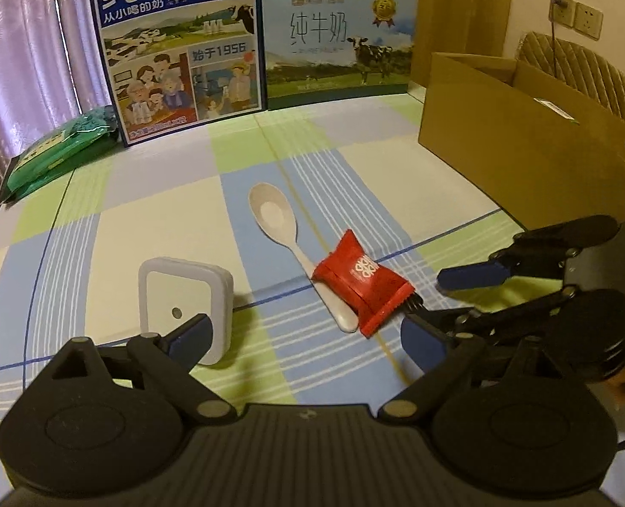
> The spot at pixel <150, 284> — depth?
A: 38cm
B: 19cm
C: 77cm
B
> Report the depth value at the spot at pixel <89, 253>.
A: 42cm
B: 10cm
C: 26cm
D: 16cm
C
> How far is the spot at pixel <575, 262> away from the spot at pixel <89, 253>?
A: 21cm
B: 39cm
B
> Check which of the spot at pixel <371, 189> and the spot at pixel <228, 382> is farther from the camera.
A: the spot at pixel <228, 382>
B: the spot at pixel <371, 189>
B
> Camera-wise, the spot at pixel <575, 262> or the spot at pixel <48, 302>, which is closer?
A: the spot at pixel <48, 302>
B: the spot at pixel <575, 262>
B
